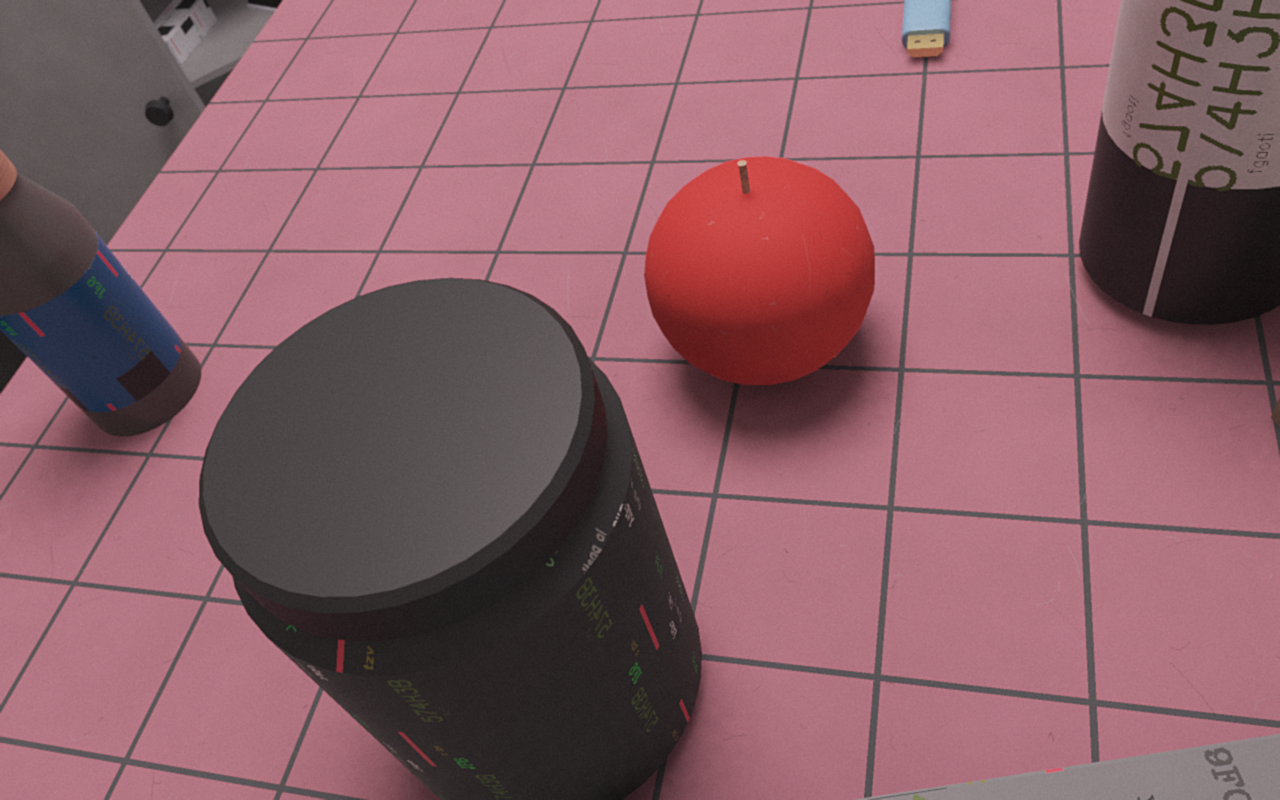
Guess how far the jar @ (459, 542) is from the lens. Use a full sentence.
The jar @ (459, 542) appears at a camera distance of 17.8 cm.
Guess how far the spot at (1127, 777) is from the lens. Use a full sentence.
The spot at (1127, 777) appears at a camera distance of 22.6 cm.
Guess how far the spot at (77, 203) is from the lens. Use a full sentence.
The spot at (77, 203) appears at a camera distance of 119.4 cm.
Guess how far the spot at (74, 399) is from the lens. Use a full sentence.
The spot at (74, 399) appears at a camera distance of 36.8 cm.
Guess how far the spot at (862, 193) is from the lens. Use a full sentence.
The spot at (862, 193) appears at a camera distance of 38.5 cm.
